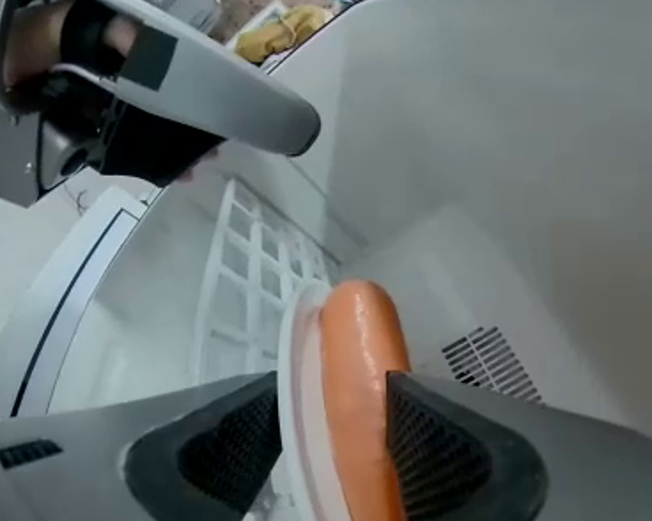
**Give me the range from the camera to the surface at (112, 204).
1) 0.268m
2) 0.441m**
2

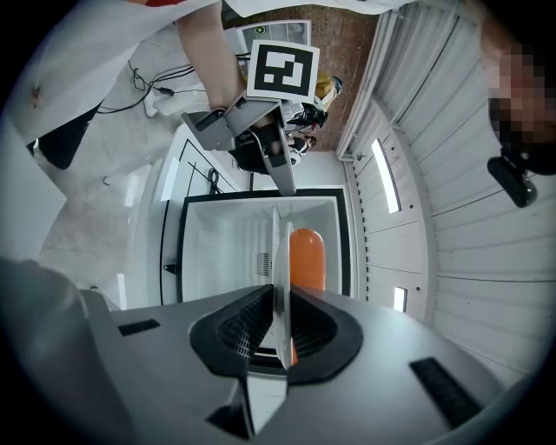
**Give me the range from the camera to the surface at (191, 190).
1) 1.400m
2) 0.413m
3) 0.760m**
2

